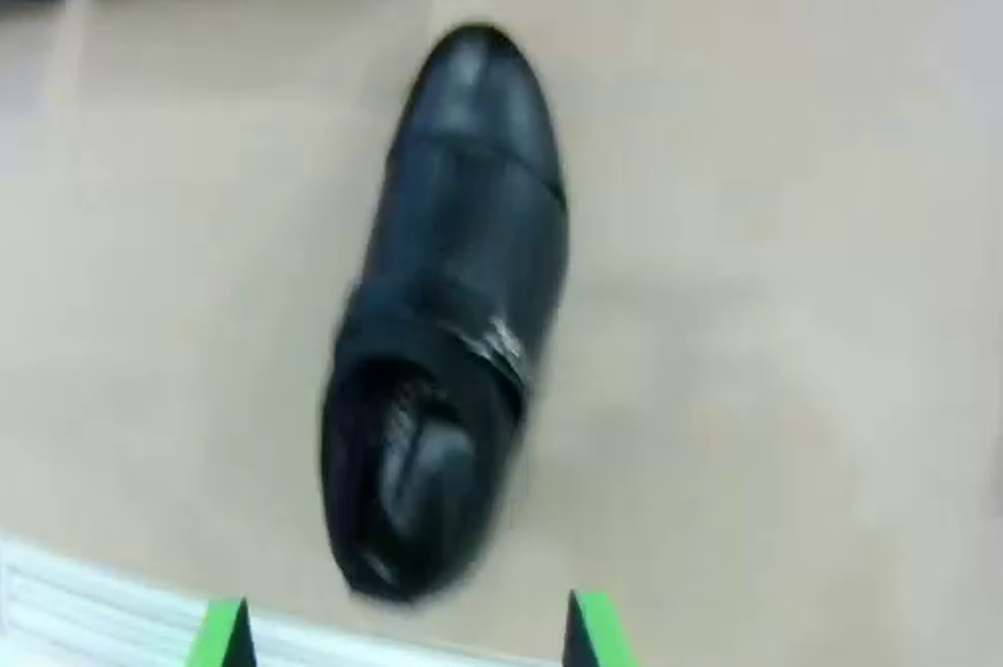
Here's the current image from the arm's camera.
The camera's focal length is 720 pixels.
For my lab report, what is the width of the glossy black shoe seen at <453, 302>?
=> 8.2 centimetres
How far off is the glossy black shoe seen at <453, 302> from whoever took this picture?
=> 27.7 centimetres
